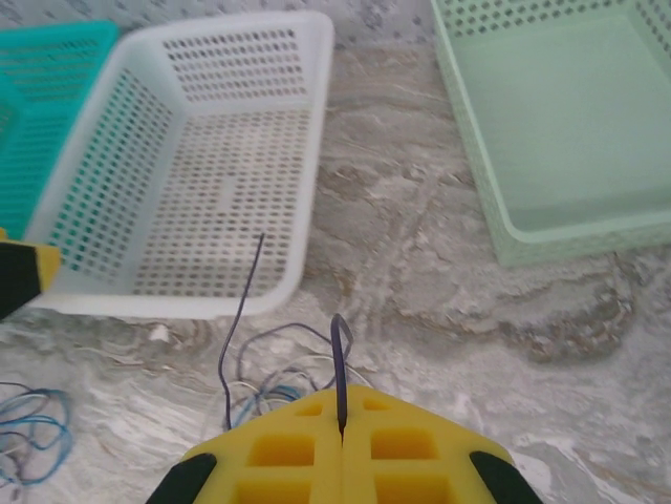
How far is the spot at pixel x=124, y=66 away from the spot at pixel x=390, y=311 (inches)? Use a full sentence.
The segment joining the spot at pixel x=124, y=66 and the spot at pixel x=390, y=311 has a length of 16 in.

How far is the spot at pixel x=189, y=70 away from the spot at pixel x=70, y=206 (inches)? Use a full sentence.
The segment joining the spot at pixel x=189, y=70 and the spot at pixel x=70, y=206 has a length of 9 in.

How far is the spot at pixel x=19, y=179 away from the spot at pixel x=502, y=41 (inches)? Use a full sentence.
The segment joining the spot at pixel x=19, y=179 and the spot at pixel x=502, y=41 has a length of 26 in.

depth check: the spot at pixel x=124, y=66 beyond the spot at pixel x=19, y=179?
no

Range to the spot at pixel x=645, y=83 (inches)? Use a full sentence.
The depth of the spot at pixel x=645, y=83 is 18 in.

